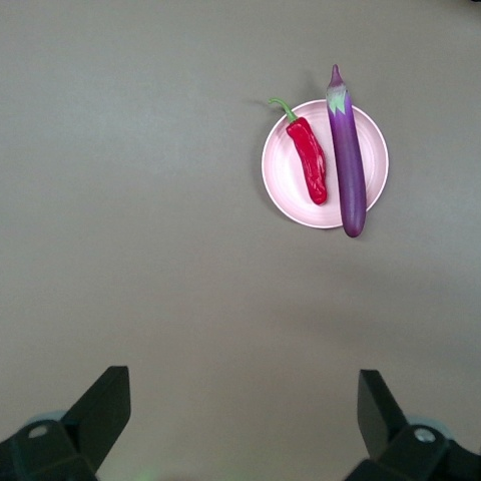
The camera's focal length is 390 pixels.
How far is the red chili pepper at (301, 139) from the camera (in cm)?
59.8
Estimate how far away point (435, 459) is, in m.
0.095
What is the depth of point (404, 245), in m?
0.650
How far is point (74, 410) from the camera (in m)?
0.117
